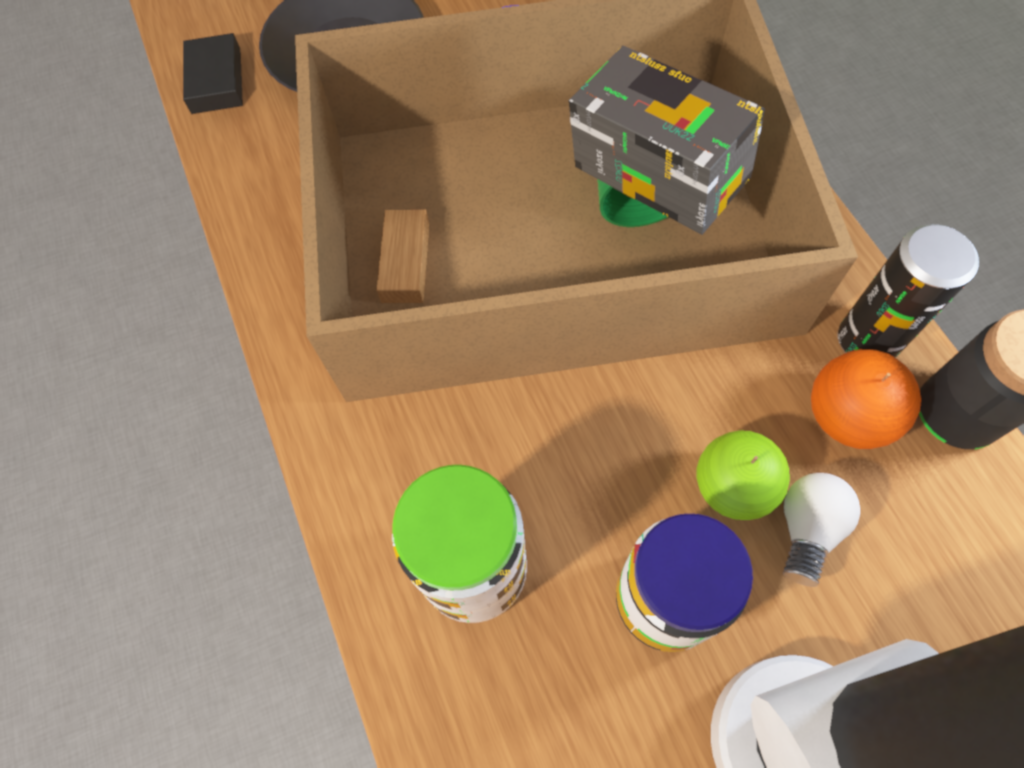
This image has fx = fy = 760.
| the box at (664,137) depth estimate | 54.8 cm |
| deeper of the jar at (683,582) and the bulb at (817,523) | the bulb |
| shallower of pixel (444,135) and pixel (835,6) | pixel (444,135) |
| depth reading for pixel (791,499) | 56.5 cm |
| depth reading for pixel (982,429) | 57.1 cm |
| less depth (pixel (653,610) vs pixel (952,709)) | pixel (952,709) |
